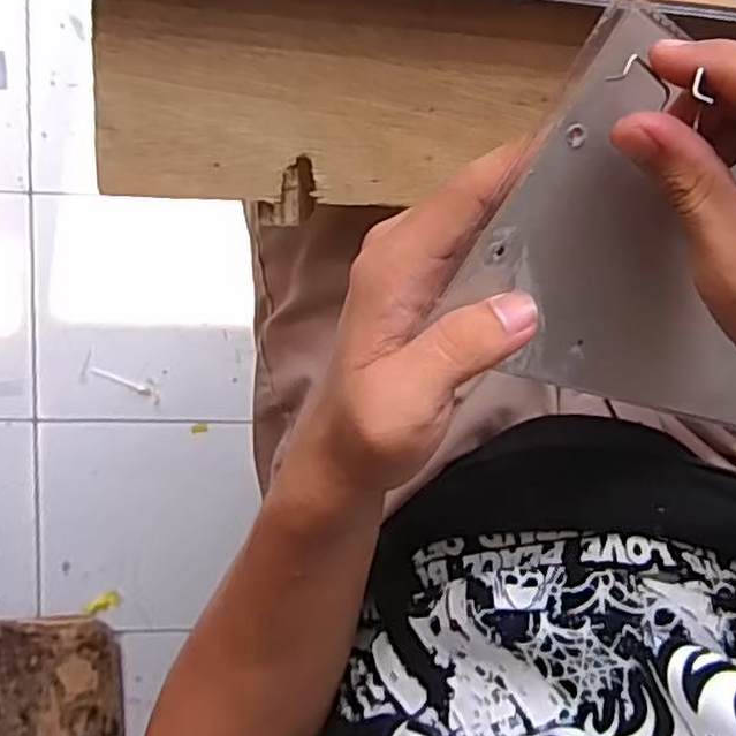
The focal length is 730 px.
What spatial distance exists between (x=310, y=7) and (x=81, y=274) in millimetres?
907

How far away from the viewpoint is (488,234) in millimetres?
228

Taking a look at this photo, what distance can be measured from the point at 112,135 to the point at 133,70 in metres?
0.029

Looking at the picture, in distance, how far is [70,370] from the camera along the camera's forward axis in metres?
1.182

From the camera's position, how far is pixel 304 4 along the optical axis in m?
0.303

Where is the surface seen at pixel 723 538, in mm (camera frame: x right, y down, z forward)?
(190, 86, 386)

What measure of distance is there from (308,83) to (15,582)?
1194 mm

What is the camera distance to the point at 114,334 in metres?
1.157

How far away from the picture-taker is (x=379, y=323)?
0.242 m

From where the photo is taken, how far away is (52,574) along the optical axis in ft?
4.258

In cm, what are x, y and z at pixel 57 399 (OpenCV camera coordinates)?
(-42.0, 1.4, 120.4)

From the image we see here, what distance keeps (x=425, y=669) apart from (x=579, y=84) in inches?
11.03

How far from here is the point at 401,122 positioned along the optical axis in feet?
1.050

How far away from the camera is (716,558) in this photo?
1.252 ft

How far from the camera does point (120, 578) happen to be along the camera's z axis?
128.6 centimetres

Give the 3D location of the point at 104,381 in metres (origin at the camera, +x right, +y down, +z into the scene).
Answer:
(-0.354, -0.008, 1.181)
